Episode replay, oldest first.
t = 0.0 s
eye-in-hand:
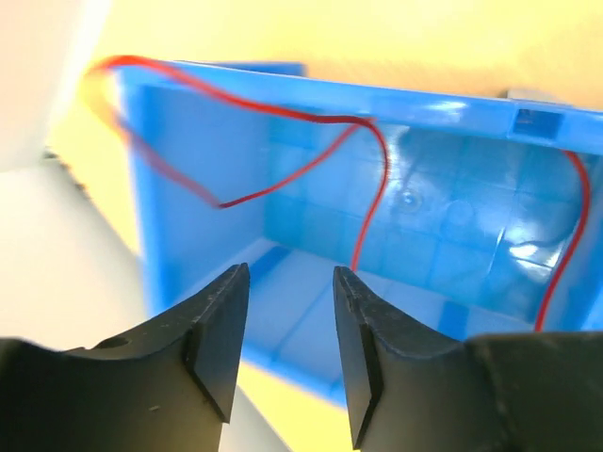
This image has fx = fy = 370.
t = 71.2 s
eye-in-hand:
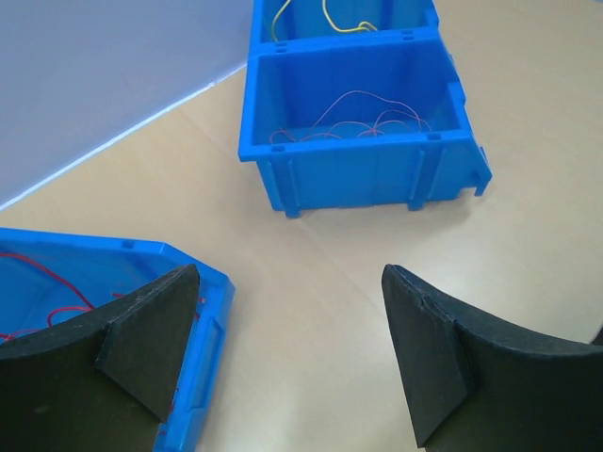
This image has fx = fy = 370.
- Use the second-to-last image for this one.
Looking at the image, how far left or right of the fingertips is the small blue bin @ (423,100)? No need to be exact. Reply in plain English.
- 4 cm to the right to line up with the small blue bin @ (423,100).
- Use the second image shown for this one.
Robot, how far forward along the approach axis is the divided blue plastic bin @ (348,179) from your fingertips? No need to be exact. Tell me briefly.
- Approx. 19 cm.
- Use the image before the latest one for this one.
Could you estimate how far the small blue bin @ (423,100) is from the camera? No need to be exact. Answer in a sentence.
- The camera is 11 cm from the small blue bin @ (423,100).
